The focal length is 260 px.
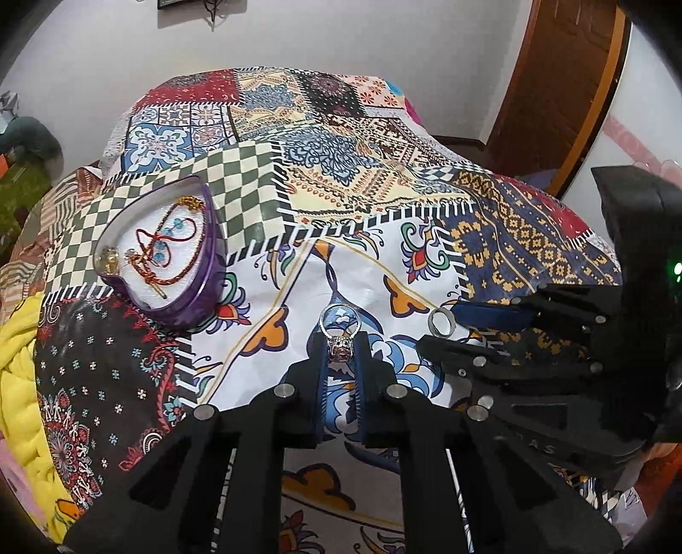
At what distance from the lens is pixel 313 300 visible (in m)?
0.158

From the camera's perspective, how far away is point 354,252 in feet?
0.535

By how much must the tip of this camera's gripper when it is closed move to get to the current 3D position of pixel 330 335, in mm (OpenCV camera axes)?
(-6, 0, 18)

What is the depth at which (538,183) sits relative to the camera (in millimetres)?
1185

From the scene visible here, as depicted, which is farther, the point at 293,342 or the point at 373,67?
the point at 373,67

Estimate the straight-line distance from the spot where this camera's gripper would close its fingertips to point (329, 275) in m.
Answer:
0.047

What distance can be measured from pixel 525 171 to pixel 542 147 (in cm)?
24.8

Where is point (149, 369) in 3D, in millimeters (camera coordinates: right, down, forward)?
(-111, 55, 114)

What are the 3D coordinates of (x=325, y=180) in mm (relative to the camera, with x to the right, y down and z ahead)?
(-14, -78, 209)

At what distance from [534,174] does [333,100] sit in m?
1.488

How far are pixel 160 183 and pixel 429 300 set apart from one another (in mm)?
245

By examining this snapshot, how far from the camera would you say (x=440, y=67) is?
3.959ft

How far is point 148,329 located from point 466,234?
24.6 centimetres

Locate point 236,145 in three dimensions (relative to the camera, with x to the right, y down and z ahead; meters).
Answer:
(-0.093, -0.114, 0.199)

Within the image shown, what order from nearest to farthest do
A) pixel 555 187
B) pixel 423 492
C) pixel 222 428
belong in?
pixel 423 492, pixel 222 428, pixel 555 187

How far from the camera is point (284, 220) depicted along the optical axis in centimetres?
17.0

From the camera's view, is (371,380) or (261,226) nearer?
(371,380)

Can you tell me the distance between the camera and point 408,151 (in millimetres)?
477

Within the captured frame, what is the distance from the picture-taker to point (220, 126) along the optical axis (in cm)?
39.9

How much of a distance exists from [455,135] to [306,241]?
2.172 metres

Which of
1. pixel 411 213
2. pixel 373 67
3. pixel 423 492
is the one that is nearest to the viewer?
pixel 423 492

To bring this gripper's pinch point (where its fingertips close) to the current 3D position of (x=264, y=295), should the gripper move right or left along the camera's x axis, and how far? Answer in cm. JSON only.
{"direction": "left", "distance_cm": 4.7}

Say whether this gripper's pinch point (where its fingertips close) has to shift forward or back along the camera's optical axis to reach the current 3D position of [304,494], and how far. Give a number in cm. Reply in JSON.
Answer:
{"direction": "back", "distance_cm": 4.3}

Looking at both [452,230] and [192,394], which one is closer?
[192,394]

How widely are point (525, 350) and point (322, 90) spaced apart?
0.629 m

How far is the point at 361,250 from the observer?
0.537 feet

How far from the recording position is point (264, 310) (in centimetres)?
15.5
